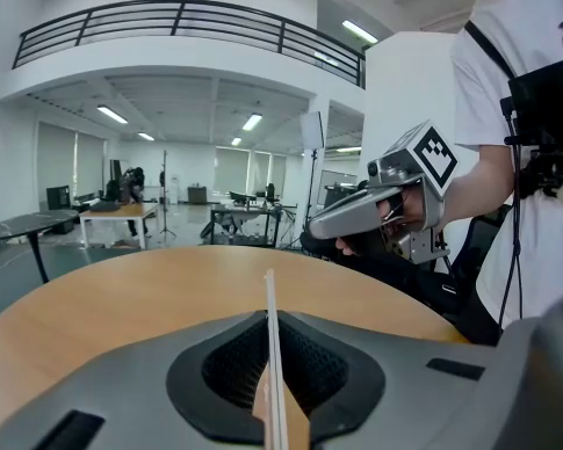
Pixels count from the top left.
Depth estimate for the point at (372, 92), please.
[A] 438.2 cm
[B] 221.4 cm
B
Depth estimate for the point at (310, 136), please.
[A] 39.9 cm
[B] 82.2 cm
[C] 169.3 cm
C
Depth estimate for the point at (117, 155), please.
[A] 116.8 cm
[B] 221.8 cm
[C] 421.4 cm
C
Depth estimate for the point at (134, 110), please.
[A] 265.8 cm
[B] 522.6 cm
A
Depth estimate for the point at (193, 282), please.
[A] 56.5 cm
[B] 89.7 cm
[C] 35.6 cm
C
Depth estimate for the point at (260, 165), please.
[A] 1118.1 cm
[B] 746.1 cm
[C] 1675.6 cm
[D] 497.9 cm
D
